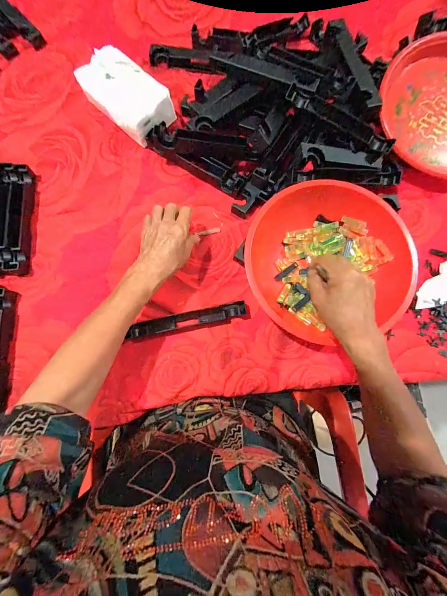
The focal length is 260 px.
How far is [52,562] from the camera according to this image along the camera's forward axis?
0.181 meters

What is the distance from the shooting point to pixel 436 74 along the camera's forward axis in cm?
47.1

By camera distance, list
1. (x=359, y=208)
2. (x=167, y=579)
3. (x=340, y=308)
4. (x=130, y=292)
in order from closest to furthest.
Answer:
1. (x=167, y=579)
2. (x=340, y=308)
3. (x=130, y=292)
4. (x=359, y=208)

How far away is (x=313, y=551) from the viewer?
0.630 ft

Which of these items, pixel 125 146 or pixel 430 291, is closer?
pixel 430 291

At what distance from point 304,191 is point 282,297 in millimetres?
180

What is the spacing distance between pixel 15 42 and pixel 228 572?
0.911 meters

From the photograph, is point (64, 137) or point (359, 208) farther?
point (64, 137)

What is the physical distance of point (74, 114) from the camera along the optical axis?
0.515 metres

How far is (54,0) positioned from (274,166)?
24.60 inches

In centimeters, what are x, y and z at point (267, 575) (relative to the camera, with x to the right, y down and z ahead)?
(2.8, 18.0, 16.7)

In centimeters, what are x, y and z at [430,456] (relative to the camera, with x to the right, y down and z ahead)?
(24.2, 18.5, 29.9)

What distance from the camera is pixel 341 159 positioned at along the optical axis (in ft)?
1.498

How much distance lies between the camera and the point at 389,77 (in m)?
0.452

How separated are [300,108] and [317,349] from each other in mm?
412

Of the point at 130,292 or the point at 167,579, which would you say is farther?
the point at 130,292

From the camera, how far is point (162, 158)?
1.585 feet

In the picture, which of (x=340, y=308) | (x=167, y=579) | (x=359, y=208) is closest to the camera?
(x=167, y=579)

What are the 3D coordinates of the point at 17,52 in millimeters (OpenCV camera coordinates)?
(-429, -512, 535)

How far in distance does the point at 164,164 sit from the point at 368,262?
0.408 metres

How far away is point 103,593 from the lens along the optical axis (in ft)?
0.511

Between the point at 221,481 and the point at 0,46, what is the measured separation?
0.878 meters

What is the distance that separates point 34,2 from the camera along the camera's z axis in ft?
1.823
